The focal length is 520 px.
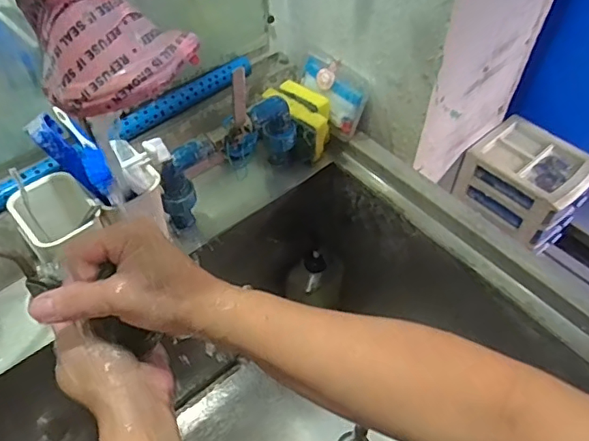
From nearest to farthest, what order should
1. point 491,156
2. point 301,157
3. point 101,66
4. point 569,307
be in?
point 101,66
point 569,307
point 301,157
point 491,156

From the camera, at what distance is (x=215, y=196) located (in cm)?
69.0

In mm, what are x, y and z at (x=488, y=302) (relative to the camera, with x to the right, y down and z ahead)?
(237, 100, 641)

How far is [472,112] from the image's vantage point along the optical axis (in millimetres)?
775

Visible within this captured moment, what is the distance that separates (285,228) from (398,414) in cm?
43.8

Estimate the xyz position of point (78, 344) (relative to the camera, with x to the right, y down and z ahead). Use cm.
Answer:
(-15.0, 8.6, 35.6)

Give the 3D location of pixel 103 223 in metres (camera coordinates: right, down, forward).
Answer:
(-0.205, 0.004, 0.555)

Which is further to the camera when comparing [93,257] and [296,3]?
[296,3]

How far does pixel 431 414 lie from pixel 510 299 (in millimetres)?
321

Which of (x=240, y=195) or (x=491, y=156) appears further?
(x=491, y=156)

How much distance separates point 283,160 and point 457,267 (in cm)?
27.0

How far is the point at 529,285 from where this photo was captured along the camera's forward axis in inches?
23.70

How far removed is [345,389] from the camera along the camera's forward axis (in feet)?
1.11

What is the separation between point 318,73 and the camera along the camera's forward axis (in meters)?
0.72

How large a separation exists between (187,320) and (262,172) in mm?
437

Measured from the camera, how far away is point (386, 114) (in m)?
0.72

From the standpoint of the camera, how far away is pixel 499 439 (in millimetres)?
324

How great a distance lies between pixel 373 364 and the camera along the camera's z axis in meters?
0.34

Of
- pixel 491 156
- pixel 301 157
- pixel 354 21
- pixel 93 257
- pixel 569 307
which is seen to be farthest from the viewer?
pixel 491 156

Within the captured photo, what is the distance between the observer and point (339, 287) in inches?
35.59

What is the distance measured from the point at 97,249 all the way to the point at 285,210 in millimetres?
408

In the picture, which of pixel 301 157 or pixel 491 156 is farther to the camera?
pixel 491 156

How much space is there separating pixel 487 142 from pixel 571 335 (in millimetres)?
400
